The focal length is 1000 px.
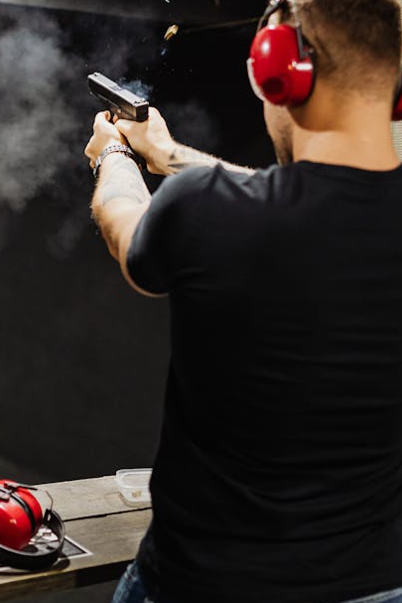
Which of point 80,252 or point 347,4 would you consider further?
point 80,252

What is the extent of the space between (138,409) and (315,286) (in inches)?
174

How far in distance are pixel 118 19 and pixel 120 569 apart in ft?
12.1

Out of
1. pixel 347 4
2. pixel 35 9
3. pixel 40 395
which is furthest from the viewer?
pixel 40 395

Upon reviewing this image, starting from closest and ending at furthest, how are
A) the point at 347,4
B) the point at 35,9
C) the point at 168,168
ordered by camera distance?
the point at 347,4, the point at 168,168, the point at 35,9

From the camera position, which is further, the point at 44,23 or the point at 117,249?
the point at 44,23

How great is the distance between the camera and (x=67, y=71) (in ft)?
18.8

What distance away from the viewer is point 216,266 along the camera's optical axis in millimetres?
1460

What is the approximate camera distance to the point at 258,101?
16.5 feet

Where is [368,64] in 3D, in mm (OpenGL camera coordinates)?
(262, 370, -1550)

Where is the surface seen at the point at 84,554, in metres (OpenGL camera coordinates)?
(-0.28, -0.60, -2.42)

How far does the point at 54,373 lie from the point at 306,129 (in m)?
4.97

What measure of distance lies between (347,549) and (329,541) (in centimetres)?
4

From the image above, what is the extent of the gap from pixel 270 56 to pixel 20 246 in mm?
5164

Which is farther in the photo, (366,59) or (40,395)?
(40,395)

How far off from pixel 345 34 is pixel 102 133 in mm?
777

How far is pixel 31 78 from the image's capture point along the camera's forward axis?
5.98 m

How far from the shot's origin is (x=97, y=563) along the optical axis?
237 cm

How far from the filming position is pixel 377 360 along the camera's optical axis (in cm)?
154

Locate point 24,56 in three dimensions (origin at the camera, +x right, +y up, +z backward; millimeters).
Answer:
(-1068, 1482, -5899)

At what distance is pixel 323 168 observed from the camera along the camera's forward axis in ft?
4.93

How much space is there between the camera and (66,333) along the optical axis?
6.28 m

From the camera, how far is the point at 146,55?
542 centimetres
